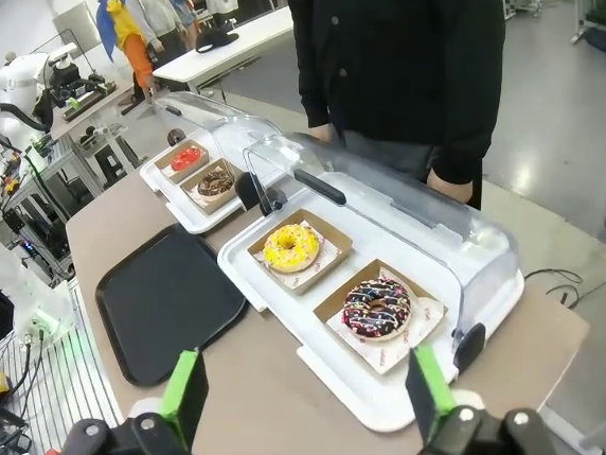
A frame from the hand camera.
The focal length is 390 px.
the streaked chocolate donut seen at (376, 309) to the point at (540, 85) straight line (inches): 87.3
the streaked chocolate donut seen at (376, 309) depth value (inches): 18.6
real distance the point at (392, 361) to the point at (524, 127) (inches): 71.3
estimated depth of the point at (389, 294) (inches): 18.9
range to the point at (392, 361) (inches): 16.9
